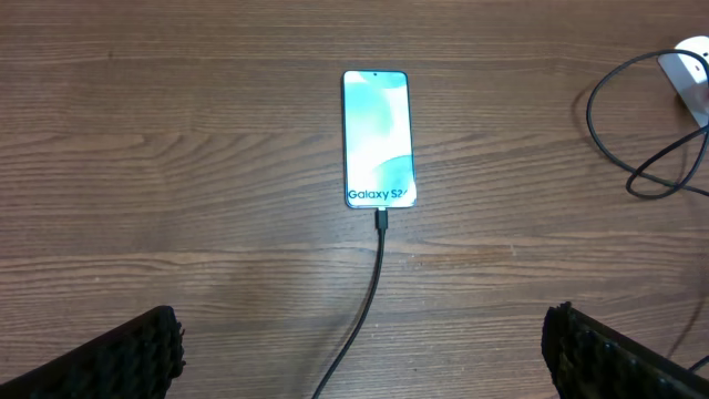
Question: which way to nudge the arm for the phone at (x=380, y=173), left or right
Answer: right

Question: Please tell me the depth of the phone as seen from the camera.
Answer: 388 millimeters

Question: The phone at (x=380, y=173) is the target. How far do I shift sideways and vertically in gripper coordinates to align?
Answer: right by 27 millimeters / down by 73 millimeters

